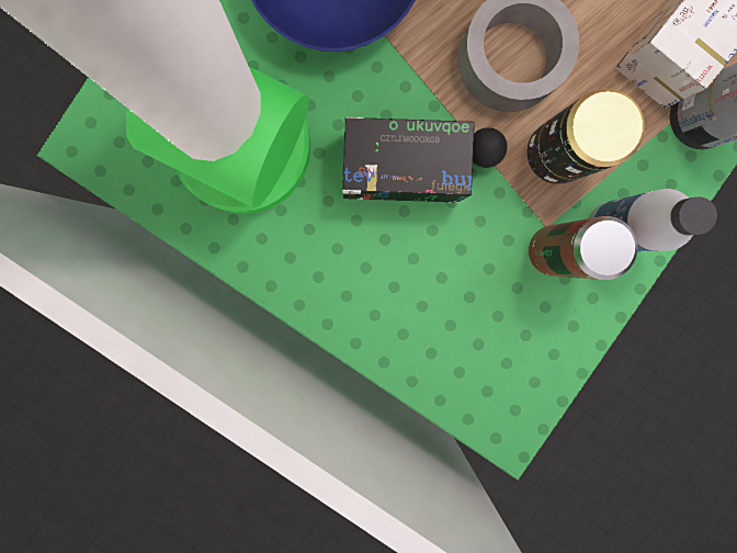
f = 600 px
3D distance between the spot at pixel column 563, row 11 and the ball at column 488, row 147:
145 mm
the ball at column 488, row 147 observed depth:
587 mm
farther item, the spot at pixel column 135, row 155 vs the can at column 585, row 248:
The spot at pixel column 135, row 155
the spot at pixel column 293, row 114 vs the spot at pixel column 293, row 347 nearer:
The spot at pixel column 293, row 114
